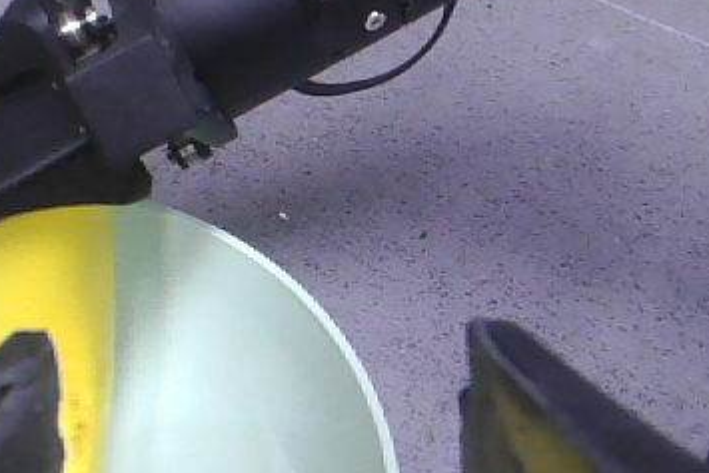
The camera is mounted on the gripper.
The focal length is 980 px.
Do you need to move left to be aligned with the spot at x=50, y=302?
Answer: Yes.
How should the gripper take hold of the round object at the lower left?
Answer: Close the fingers gently over its rim and lift slowly so it doesn't slip or tip.
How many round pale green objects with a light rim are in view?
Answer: There is one round pale green object with a light rim.
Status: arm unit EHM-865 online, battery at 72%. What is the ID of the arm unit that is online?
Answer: The arm unit's ID is EHM-865.
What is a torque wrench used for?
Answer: A torque wrench is used to tighten a bolt or nut to a set amount of twisting force.
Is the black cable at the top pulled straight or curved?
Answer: The black cable is curved, hanging in a loose bend.
